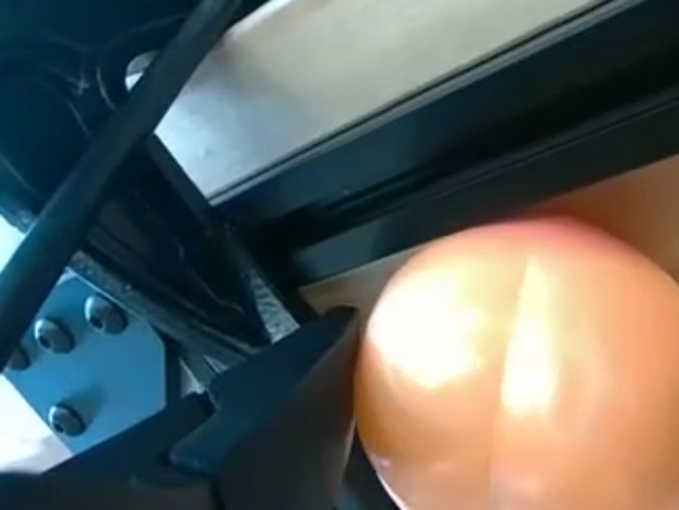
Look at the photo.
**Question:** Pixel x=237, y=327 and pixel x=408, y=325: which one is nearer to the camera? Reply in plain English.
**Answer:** Pixel x=408, y=325 is nearer the lens.

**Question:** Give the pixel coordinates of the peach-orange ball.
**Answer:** x=537, y=383

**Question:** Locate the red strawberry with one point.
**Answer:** I'd need a view that shows the red strawberry, and this one doesn't.

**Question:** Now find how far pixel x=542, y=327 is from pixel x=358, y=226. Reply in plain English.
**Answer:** 40 millimeters or so.

